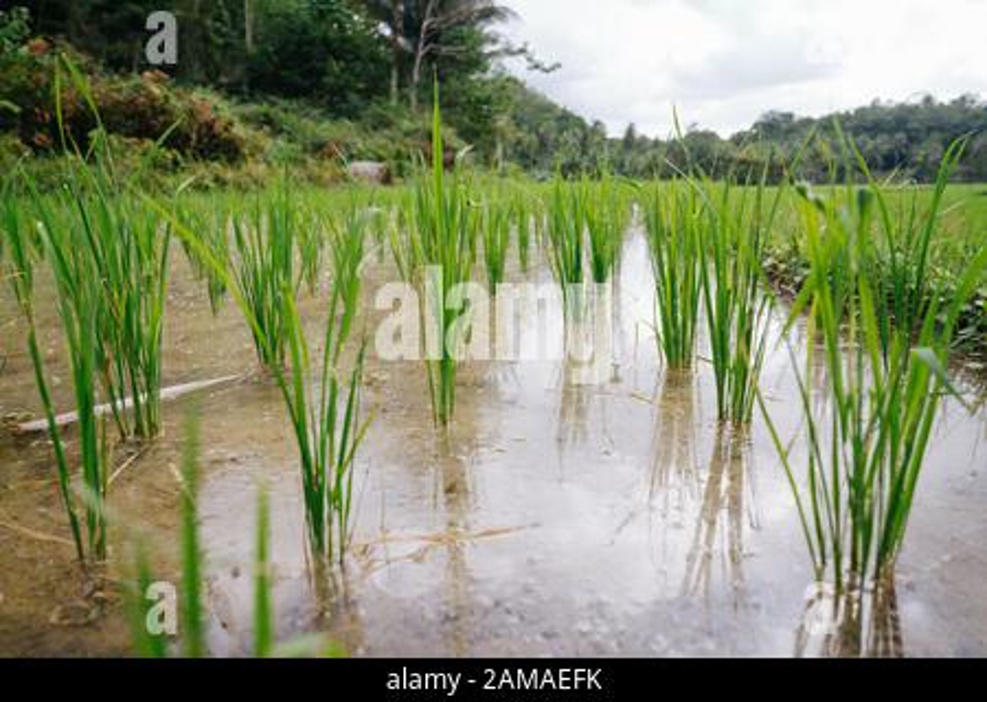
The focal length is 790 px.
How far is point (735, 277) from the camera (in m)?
1.058
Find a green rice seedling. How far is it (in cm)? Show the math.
Location: (117, 270)
Edge pixels: (64, 60), (148, 437)
Apparent size = sqrt((148 - 64)^2 + (437 - 60)^2) = 386 px
Real size: about 48.7 cm
Distance = focal length * real size / apparent size = 790 * 48.7 / 386 = 99.7 cm
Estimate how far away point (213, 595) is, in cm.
72.3
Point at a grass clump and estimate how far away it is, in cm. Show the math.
Location: (676, 268)
Edge pixels: (672, 180), (681, 367)
Apparent size = sqrt((681 - 672)^2 + (367 - 180)^2) = 187 px
Real size: about 29.3 cm
Distance = focal length * real size / apparent size = 790 * 29.3 / 187 = 123.8 cm
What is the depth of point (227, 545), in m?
0.791
